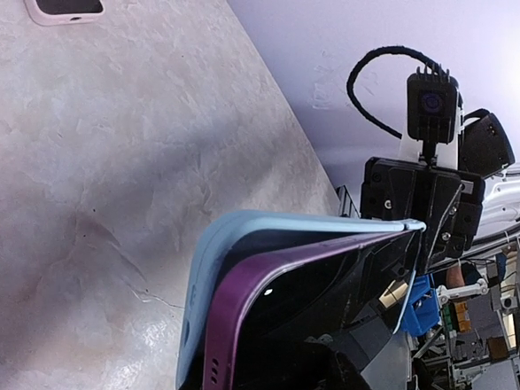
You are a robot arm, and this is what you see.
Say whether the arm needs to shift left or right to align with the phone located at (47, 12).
left
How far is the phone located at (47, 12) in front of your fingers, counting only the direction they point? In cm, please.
15.0
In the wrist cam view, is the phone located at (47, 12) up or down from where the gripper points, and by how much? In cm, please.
up by 15.3
